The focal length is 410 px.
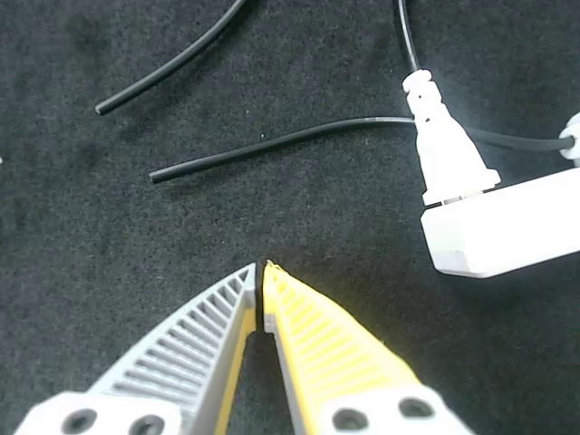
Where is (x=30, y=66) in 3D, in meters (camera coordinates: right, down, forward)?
(-0.086, -0.050, 0.142)

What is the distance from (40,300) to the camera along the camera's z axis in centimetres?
13.6

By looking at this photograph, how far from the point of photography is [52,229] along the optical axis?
138 mm

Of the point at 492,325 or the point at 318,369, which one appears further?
the point at 492,325

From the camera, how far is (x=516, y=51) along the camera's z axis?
0.463ft

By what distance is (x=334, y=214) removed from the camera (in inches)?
5.39

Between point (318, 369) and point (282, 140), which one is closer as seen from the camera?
point (318, 369)

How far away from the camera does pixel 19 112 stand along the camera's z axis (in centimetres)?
14.1

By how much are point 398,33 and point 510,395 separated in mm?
125

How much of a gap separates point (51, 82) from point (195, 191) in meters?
0.062

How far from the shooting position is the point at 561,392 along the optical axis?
0.131 meters

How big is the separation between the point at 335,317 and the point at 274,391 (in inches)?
1.84

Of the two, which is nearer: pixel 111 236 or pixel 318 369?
pixel 318 369

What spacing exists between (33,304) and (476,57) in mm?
169

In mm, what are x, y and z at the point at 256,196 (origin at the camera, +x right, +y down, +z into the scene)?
(-8, -6, 138)

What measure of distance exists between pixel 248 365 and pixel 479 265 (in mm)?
76

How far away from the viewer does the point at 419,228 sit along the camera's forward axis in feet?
0.447

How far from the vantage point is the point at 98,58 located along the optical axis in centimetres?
14.2

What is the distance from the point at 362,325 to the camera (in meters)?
0.134

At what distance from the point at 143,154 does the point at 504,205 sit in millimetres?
111

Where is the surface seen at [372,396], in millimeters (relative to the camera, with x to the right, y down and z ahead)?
(17, 34, 76)
